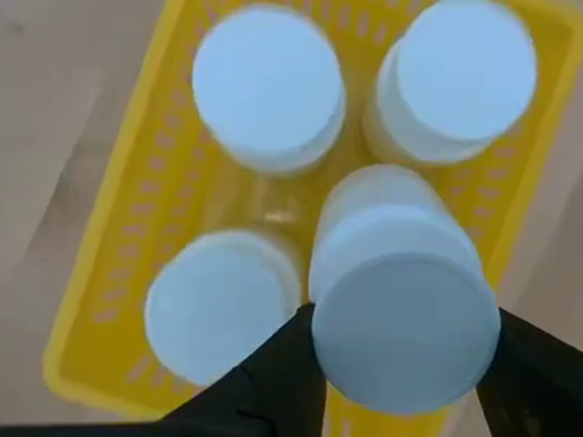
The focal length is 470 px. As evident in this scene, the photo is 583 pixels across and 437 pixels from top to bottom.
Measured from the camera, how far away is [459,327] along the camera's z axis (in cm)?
8.4

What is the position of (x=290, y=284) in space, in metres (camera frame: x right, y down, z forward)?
(0.000, 0.018, 0.125)

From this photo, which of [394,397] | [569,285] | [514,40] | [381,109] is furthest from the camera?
[569,285]

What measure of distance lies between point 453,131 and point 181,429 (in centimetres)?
10.6

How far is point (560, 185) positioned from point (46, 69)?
217 mm

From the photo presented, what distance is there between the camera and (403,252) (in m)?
0.084

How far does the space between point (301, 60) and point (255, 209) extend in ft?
0.252

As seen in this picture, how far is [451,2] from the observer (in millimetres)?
121

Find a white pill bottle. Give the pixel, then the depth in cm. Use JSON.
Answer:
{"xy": [400, 318], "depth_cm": 8.6}

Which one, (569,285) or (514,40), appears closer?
(514,40)

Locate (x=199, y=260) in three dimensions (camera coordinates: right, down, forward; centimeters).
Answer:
(-2.3, 1.1, 12.3)

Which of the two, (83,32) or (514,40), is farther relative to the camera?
(83,32)

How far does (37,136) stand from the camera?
201 millimetres

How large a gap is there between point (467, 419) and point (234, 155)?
150 millimetres

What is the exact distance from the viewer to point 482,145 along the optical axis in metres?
0.125

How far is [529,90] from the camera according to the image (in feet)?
0.389

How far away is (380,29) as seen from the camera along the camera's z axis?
0.597 feet

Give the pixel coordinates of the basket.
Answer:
(103, 311)

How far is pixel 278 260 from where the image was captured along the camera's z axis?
0.126m
